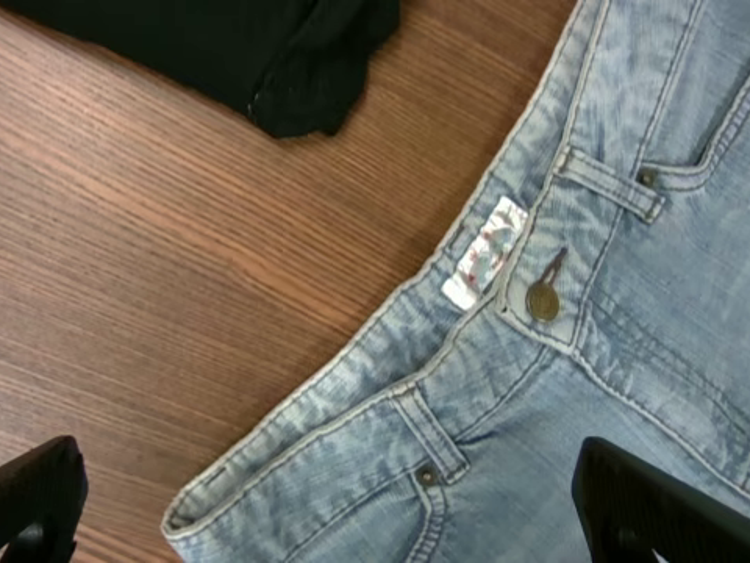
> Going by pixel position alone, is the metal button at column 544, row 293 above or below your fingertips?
above
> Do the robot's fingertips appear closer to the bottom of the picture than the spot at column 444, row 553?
no
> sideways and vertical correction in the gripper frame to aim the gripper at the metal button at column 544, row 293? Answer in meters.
right: 0.10 m, down: 0.03 m
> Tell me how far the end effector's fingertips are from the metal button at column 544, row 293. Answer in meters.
0.17 m
